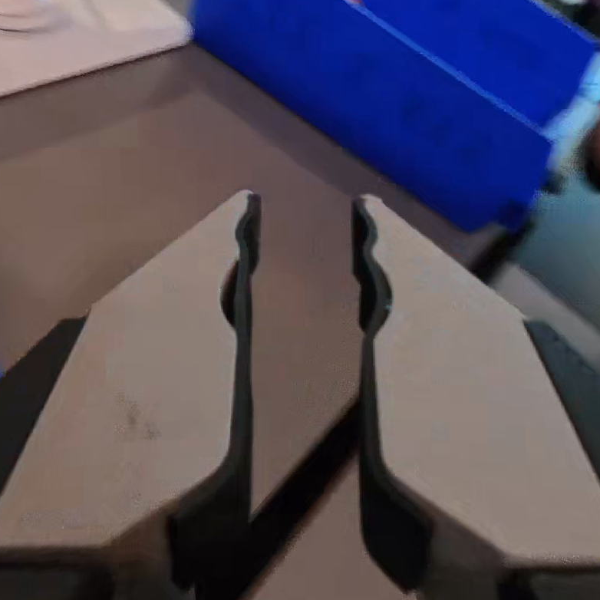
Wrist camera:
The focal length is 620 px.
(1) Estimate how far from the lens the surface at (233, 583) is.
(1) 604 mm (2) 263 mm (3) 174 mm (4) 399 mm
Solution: 2
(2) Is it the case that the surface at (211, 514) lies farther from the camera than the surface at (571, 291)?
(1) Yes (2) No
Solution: 2
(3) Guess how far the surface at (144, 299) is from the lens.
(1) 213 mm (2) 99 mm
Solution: 2
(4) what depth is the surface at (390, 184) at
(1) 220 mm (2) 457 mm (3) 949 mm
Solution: 2
